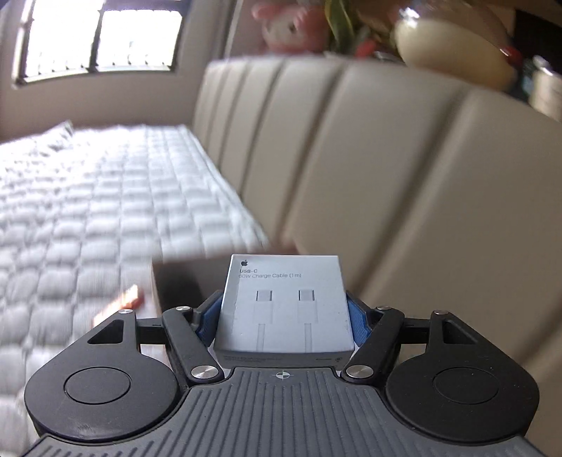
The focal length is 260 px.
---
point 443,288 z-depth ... 0.203 m
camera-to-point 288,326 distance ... 0.112 m
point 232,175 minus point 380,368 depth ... 0.580 m
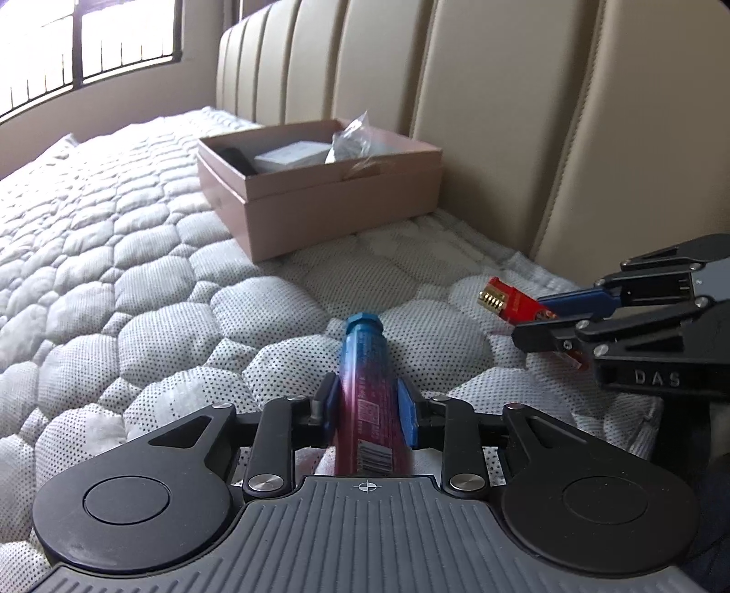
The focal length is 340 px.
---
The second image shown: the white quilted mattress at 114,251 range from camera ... 0.261 m
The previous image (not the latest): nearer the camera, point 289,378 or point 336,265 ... point 289,378
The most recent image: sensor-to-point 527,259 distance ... 0.278 m
